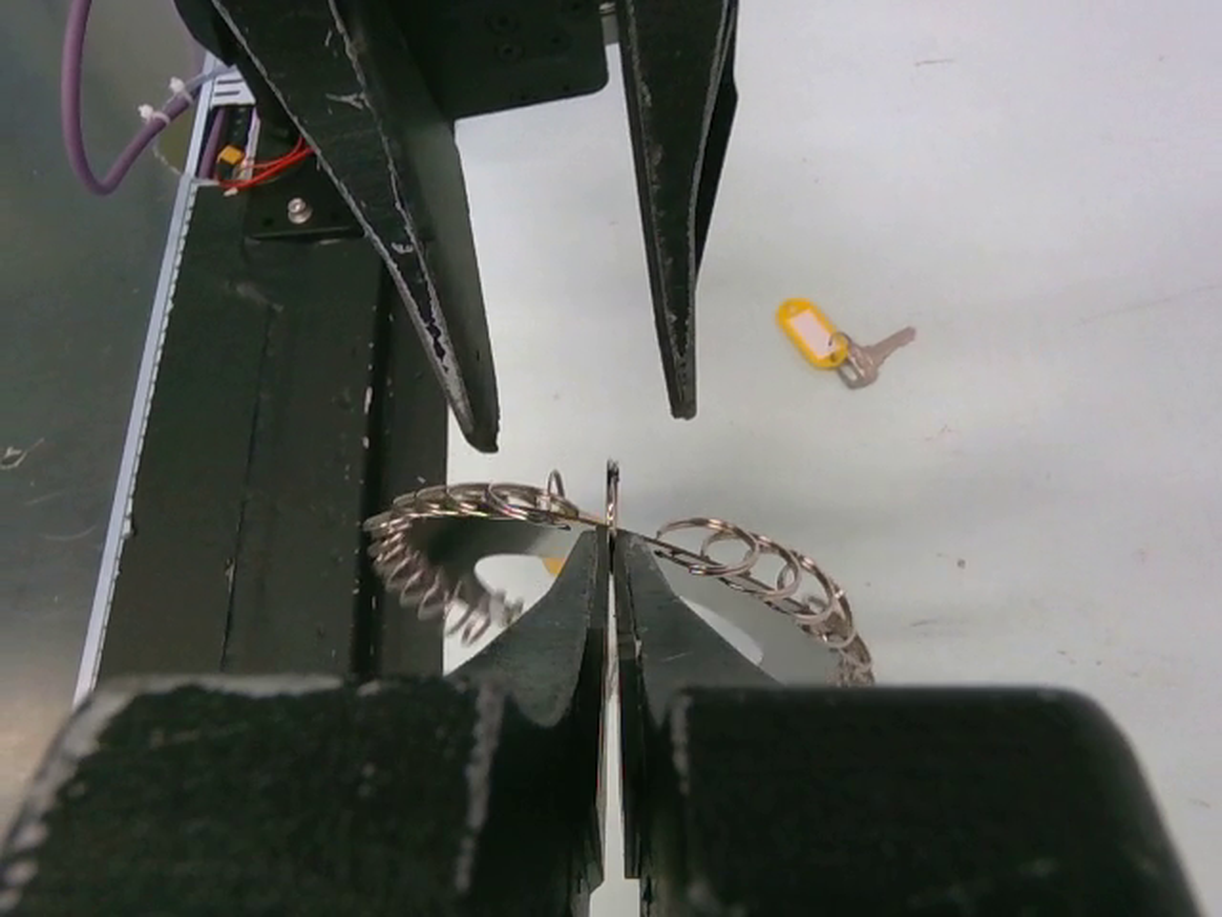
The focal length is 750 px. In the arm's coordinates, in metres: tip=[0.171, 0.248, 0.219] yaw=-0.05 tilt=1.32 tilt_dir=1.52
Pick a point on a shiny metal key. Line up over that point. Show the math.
Shiny metal key: pixel (860, 371)
Spot straight below the gripper: (620, 693)
Offset right in the image ≈ 0.127 m
Offset up in the image ≈ 0.161 m
Image right, in the arm's axes = (cos(yaw), sin(yaw)) = (cos(-0.05), sin(-0.05)) = (0.999, -0.050)
Image up, in the arm's axes = (-sin(yaw), cos(yaw)) = (0.050, 0.999)
Move = offset right * image right + offset up * image up = 0.127 * (0.999, -0.050) + 0.161 * (0.050, 0.999) = (0.135, 0.154) m
New position = tip + move = (0.171, 0.248) + (0.135, 0.154) = (0.306, 0.402) m
Length of the move = sqrt(0.135^2 + 0.154^2) = 0.205 m
Lined up to begin with (within 0.02 m)? 0.205 >= 0.02, so no
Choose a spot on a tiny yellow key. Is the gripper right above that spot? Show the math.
Tiny yellow key: pixel (812, 333)
Spot straight below the gripper: (620, 693)
Offset right in the image ≈ 0.104 m
Offset up in the image ≈ 0.183 m
Image right, in the arm's axes = (cos(yaw), sin(yaw)) = (cos(-0.05), sin(-0.05)) = (0.999, -0.050)
Image up, in the arm's axes = (-sin(yaw), cos(yaw)) = (0.050, 0.999)
Move = offset right * image right + offset up * image up = 0.104 * (0.999, -0.050) + 0.183 * (0.050, 0.999) = (0.113, 0.178) m
New position = tip + move = (0.171, 0.248) + (0.113, 0.178) = (0.284, 0.426) m
Length of the move = sqrt(0.113^2 + 0.178^2) = 0.211 m
Lined up (within 0.02 m)? 0.211 >= 0.02, so no
